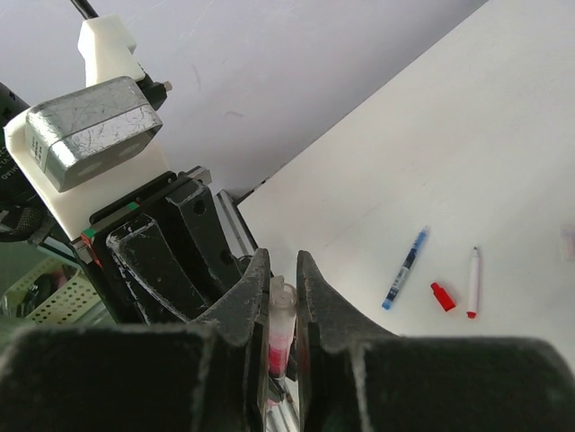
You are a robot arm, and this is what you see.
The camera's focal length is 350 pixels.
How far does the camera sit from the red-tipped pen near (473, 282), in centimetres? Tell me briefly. The distance between the lens and the red-tipped pen near (473, 282) is 39.4 centimetres.
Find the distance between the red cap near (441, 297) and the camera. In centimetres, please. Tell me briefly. The red cap near (441, 297) is at a depth of 39.9 centimetres.
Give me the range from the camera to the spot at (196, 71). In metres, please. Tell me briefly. The camera is separated from the spot at (196, 71) by 0.597 metres.
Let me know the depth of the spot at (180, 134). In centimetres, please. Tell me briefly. The depth of the spot at (180, 134) is 64.9 centimetres.
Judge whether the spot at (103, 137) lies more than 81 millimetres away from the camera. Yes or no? Yes.
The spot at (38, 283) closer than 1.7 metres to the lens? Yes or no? Yes.
